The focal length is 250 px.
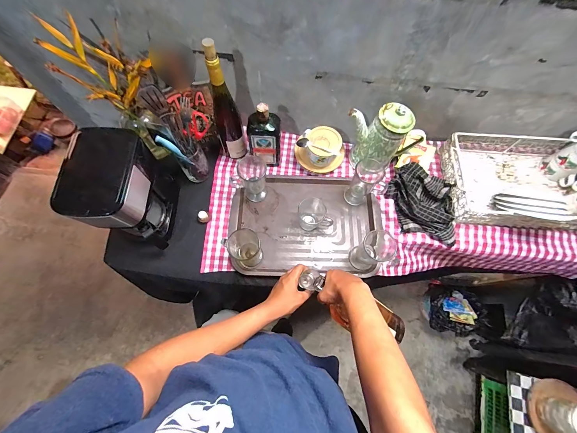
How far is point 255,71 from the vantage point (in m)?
0.652

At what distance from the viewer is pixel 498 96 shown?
662 mm

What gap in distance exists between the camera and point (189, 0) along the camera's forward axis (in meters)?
0.505

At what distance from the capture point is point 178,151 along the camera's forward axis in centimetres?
66.0

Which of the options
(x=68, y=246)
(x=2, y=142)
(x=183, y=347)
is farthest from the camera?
(x=2, y=142)

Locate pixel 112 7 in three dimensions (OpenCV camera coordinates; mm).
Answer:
(-372, -440, 531)

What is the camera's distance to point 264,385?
0.306 meters

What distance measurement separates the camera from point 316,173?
793mm

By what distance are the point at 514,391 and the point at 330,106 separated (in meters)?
1.211

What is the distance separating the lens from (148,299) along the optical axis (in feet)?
4.273

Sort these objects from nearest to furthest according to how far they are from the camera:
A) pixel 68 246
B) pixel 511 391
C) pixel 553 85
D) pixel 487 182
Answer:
pixel 553 85 < pixel 487 182 < pixel 511 391 < pixel 68 246

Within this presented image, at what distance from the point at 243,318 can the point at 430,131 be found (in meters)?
0.782

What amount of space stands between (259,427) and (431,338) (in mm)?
1416

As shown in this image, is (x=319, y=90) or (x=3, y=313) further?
(x=3, y=313)

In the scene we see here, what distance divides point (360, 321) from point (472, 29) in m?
0.613

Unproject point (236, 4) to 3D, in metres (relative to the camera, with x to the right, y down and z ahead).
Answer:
(-0.106, -0.426, 0.507)

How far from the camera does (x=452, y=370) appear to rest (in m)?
1.299

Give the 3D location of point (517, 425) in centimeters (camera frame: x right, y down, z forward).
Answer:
(81.0, 73.9, 88.9)

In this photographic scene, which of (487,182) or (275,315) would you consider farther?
(487,182)

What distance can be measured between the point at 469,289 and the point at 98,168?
1.579 metres

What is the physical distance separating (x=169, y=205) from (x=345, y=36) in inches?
23.94

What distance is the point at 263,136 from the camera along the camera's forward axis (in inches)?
27.00

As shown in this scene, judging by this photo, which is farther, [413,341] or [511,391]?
[413,341]
